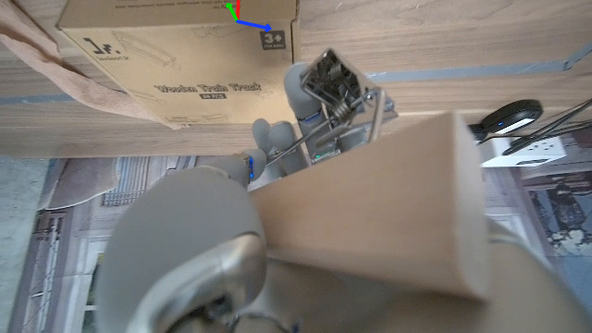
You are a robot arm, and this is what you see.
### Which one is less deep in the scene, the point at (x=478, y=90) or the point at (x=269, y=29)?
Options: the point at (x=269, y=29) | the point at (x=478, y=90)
the point at (x=269, y=29)

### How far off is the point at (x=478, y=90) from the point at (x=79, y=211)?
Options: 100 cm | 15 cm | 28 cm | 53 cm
100 cm

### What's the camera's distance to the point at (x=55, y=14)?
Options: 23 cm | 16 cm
23 cm

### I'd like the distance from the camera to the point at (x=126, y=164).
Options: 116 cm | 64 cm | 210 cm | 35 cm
64 cm

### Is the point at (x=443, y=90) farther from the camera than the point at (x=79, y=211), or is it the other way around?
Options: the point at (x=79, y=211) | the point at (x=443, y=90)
the point at (x=79, y=211)

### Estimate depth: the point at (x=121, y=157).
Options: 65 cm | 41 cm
65 cm

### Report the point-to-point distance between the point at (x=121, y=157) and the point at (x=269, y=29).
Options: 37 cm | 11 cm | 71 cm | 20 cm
71 cm

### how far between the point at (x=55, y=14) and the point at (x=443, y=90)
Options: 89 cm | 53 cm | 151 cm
53 cm

